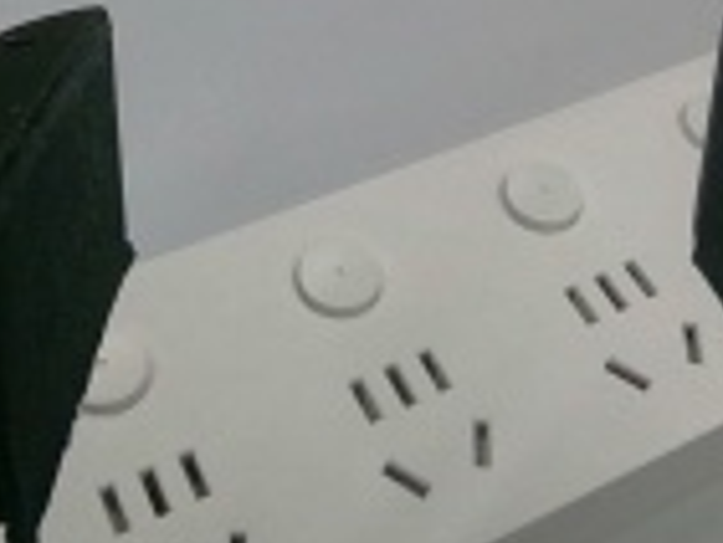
- estimated depth of the strip at (x=407, y=422): 0.182 m
- measured depth of the spot at pixel (x=171, y=212): 0.237 m
- estimated 3D distance, the strip at (x=407, y=422) to the spot at pixel (x=192, y=509): 0.036 m
- d(the spot at pixel (x=494, y=391), the spot at pixel (x=664, y=325)): 0.033 m
- the spot at pixel (x=540, y=448) depth from viewpoint: 0.181 m
- spatial distance the spot at pixel (x=84, y=489) to the spot at pixel (x=330, y=284): 0.052 m
- the spot at pixel (x=664, y=325) depth value: 0.195 m
